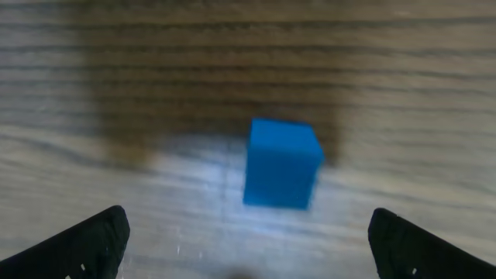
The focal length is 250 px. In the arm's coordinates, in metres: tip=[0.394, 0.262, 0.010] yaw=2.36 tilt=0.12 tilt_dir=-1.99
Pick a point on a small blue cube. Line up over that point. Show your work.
Small blue cube: at (280, 164)
Spot straight below the gripper: (250, 184)
Offset right in the picture: about 0.011 m
Offset up in the picture: about 0.025 m
Picture right, in the arm's axes = (cos(yaw), sin(yaw)) = (cos(2.36), sin(2.36)) = (-0.710, 0.704)
Picture up, in the arm's axes = (-sin(yaw), cos(yaw)) = (-0.704, -0.710)
Move = offset right * picture right + offset up * picture up = 0.011 * (-0.710, 0.704) + 0.025 * (-0.704, -0.710) = (-0.025, -0.010) m
New position = tip + move = (0.394, 0.262) + (-0.025, -0.010) = (0.369, 0.252) m
Distance to move = sqrt((-0.025)^2 + (-0.010)^2) = 0.027 m
Lined up already (within 0.02 m)? 0.027 >= 0.02, so no
